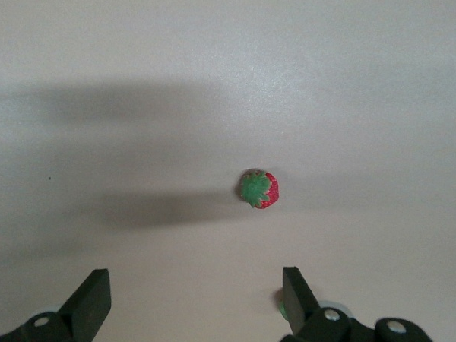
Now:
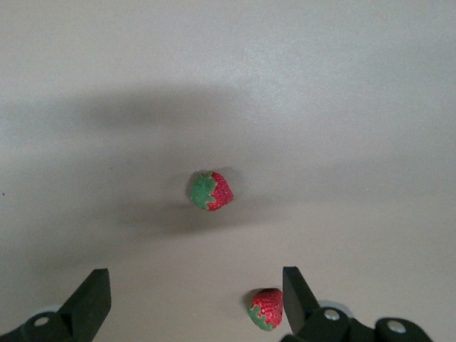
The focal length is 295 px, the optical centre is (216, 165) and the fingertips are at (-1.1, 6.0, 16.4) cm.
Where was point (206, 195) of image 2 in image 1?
[261, 193]
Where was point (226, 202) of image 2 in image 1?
[275, 200]
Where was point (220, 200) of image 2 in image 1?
[272, 198]
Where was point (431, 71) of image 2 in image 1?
out of view
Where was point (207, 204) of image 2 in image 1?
[260, 201]
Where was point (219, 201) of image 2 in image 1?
[272, 199]
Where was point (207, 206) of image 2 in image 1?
[260, 204]
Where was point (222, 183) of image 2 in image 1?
[275, 182]
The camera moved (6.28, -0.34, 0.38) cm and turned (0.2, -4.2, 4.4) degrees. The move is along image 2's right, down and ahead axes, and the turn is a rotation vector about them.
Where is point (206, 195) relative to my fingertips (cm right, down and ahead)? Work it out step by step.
Match in image 1: (261, 193)
Lens distortion: small
Without the rotation = (261, 193) rotated by (-0.2, 4.2, -4.4) degrees = (286, 190)
Disparity in x = 286 - 206 = 80 px
Pixels from centre = 286 - 216 = 70 px
Depth = (focal length * move right - pixels from centre * move ahead) / disparity = (295 * 6.28 - 70 * 0.38) / 80 = (1852.6 - 26.6) / 80 = 1826 / 80 = 22.8 cm
Right of the camera = (x - centre x) * depth / focal length = (206 - 216) * 22.8 / 295 = -0.8 cm
Down from the camera = (y - centre y) * depth / focal length = (195 - 165) * 22.8 / 295 = 2.3 cm
Offset = (right, down, depth) - fingertips = (-0.8, 2.3, 22.8) - (-1.1, 6.0, 16.4) = (0.3, -3.7, 6.4) cm
Would the fingertips close on that exact spot? no
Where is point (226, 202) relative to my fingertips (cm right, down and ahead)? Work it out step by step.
Match in image 1: (275, 200)
Lens distortion: small
Without the rotation = (275, 200) rotated by (-0.2, 4.2, -4.4) degrees = (300, 196)
Disparity in x = 300 - 226 = 74 px
Pixels from centre = 300 - 216 = 84 px
Depth = (focal length * move right - pixels from centre * move ahead) / disparity = (295 * 6.28 - 84 * 0.38) / 74 = (1852.6 - 31.92) / 74 = 1820.68 / 74 = 24.6 cm
Right of the camera = (x - centre x) * depth / focal length = (226 - 216) * 24.6 / 295 = 0.8 cm
Down from the camera = (y - centre y) * depth / focal length = (202 - 165) * 24.6 / 295 = 3.1 cm
Offset = (right, down, depth) - fingertips = (0.8, 3.1, 24.6) - (-1.1, 6.0, 16.4) = (1.9, -2.9, 8.2) cm
Would the fingertips close on that exact spot? no
